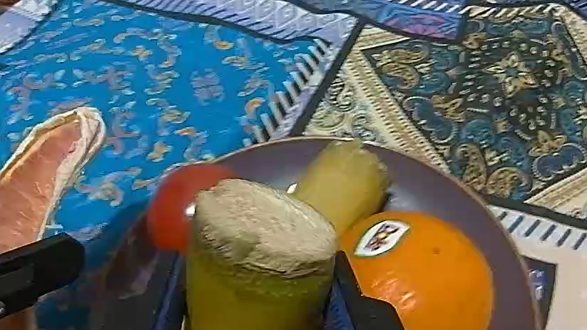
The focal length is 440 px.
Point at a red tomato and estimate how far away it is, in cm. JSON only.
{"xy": [176, 206], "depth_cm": 18.0}
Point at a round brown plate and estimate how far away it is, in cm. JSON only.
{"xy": [496, 227], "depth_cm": 17.9}
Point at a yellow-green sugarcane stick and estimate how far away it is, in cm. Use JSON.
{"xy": [247, 326], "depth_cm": 9.5}
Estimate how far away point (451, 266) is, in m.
0.134
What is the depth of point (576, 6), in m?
0.259
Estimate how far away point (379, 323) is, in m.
0.083
